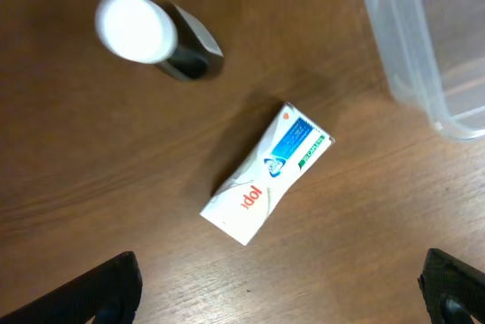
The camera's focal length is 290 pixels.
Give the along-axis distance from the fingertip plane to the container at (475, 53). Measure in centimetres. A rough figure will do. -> 19 centimetres
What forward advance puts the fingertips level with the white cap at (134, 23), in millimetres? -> 82 millimetres
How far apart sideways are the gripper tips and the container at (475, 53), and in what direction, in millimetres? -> 160 millimetres right
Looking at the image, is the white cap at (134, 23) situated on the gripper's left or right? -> left
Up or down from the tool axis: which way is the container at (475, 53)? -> up
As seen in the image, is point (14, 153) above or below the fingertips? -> above
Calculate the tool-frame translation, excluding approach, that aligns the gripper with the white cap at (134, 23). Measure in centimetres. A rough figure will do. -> 7 centimetres left and 7 centimetres up
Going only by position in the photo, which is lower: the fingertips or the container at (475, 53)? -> the fingertips
